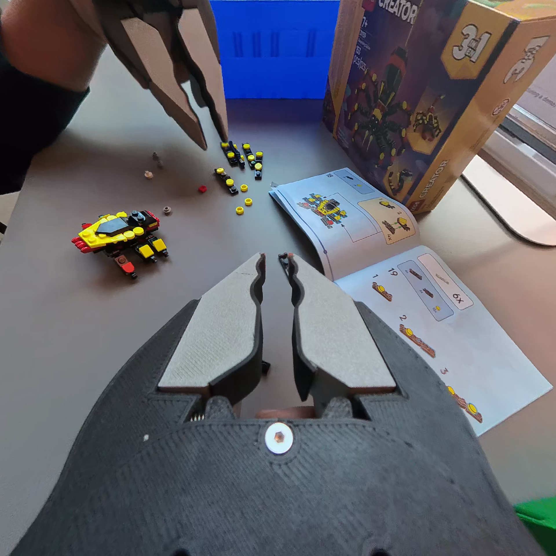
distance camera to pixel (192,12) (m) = 0.202
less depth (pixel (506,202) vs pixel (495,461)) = pixel (495,461)
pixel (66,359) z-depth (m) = 0.171
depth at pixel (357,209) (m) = 0.221
